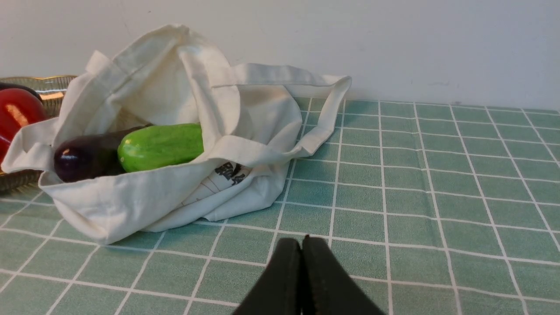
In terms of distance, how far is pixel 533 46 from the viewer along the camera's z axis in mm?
468

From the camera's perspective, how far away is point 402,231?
34.0 cm

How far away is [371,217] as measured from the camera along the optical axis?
354mm

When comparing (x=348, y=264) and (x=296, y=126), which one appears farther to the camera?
(x=296, y=126)

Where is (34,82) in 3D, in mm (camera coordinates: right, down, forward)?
(-332, -107, 540)

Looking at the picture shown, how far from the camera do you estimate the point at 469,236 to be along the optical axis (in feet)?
1.099

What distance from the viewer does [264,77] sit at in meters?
0.396

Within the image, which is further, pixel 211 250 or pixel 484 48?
pixel 484 48

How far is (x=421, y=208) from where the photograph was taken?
14.28 inches

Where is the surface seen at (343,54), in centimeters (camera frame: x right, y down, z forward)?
(8.1, -13.6, 50.3)

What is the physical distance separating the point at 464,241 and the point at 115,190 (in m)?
0.281

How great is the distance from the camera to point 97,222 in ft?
1.007

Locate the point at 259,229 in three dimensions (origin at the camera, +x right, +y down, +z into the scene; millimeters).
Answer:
(-17, 58, 342)

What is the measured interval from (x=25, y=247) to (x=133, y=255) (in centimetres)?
8.8

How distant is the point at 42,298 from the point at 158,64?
0.783ft

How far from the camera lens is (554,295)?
0.938 feet

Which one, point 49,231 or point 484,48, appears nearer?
point 49,231

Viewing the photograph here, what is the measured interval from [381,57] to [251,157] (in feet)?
0.879

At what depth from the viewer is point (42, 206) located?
0.359m

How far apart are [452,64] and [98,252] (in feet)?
1.461

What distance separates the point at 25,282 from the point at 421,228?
1.035 feet
